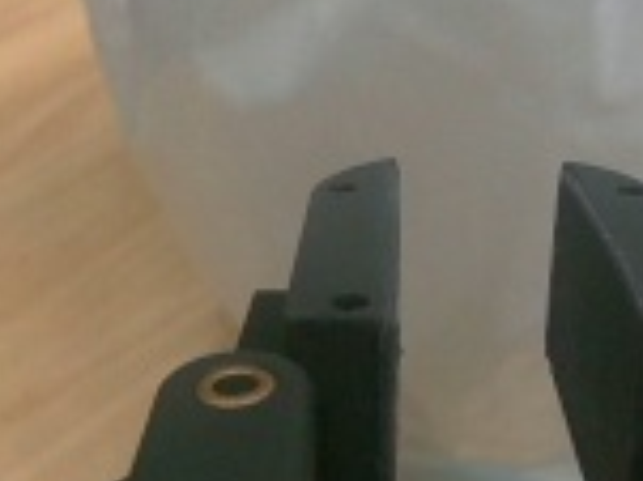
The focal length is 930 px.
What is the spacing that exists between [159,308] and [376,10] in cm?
24.1

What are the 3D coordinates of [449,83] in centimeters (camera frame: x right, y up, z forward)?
(1.9, 2.3, 13.2)

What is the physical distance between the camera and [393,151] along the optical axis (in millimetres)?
144

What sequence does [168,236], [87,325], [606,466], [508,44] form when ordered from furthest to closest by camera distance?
[168,236] > [87,325] > [508,44] > [606,466]

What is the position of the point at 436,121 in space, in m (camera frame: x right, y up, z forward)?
(0.017, 0.018, 0.137)

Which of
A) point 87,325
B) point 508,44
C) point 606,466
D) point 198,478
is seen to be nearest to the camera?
point 198,478

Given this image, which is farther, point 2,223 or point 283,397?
point 2,223

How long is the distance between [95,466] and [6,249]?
0.109 meters

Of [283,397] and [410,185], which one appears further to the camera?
[410,185]

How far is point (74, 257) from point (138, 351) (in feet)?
0.181

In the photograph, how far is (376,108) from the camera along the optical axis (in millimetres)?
140

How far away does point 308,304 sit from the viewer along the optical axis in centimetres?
7.9

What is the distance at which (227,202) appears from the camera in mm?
171

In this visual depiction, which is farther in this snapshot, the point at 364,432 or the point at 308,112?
the point at 308,112

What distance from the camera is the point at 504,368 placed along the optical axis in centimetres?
17.5

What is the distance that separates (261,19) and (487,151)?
0.040m

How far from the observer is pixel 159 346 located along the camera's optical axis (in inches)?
13.47

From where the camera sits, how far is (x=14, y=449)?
0.316 meters

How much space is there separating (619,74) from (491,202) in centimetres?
2.8

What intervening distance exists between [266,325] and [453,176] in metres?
0.064

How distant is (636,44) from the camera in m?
0.125

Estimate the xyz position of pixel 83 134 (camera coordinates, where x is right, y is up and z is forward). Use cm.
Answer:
(-10.6, 4.8, 42.3)

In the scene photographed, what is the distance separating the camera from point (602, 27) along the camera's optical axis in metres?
0.123
